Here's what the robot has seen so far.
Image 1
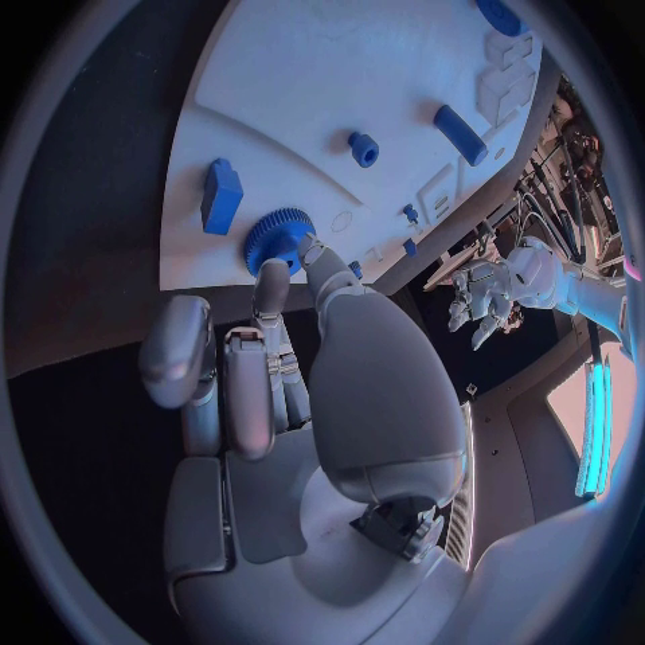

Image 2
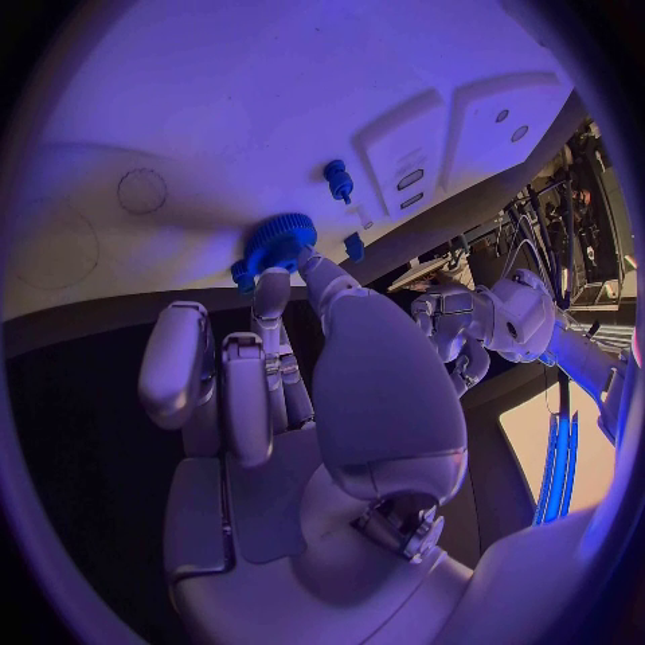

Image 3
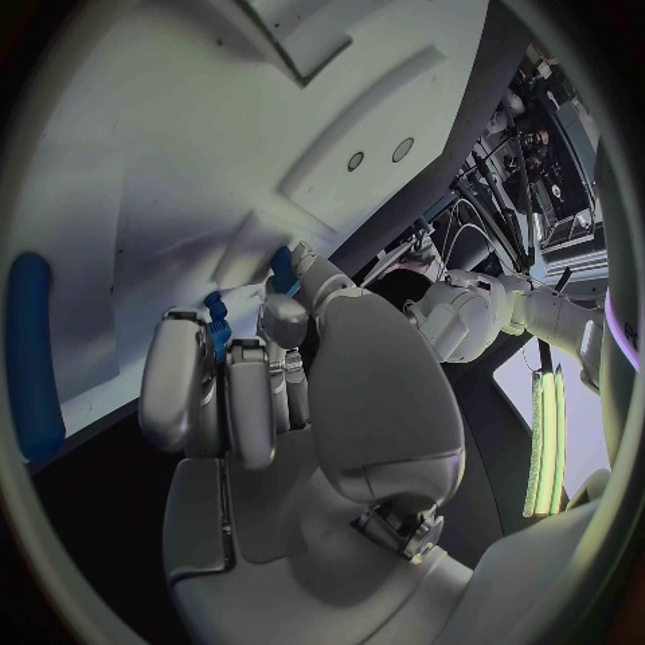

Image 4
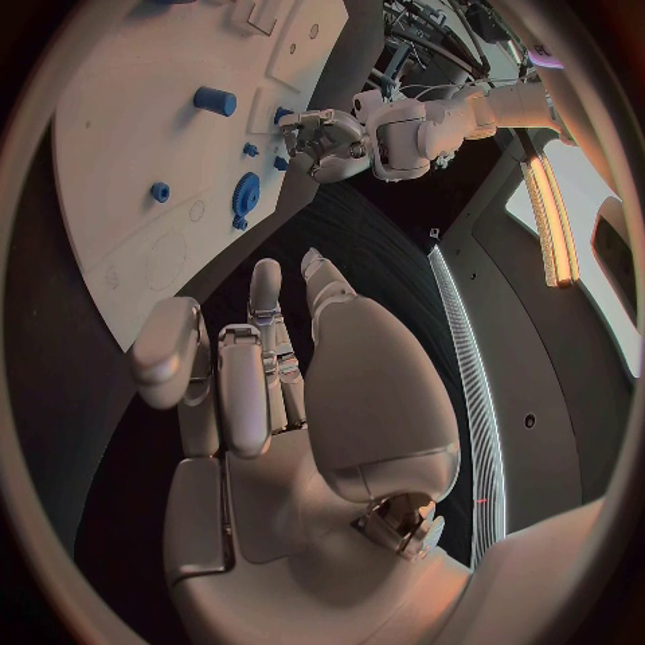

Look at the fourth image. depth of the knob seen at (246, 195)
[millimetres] 241 mm.
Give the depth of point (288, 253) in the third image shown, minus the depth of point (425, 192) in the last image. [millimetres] -2140 mm.
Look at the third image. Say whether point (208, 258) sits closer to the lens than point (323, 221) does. Yes.
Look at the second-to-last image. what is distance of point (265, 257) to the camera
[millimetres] 122 mm.
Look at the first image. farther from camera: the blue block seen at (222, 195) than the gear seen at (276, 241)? No.
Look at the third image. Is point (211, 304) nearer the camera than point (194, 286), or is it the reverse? Point (194, 286).
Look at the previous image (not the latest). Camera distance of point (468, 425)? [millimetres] 1444 mm.
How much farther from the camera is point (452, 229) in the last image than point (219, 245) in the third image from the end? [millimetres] 2227 mm.
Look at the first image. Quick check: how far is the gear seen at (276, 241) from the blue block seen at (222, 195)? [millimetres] 60 mm.
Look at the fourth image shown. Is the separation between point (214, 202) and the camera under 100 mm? No.
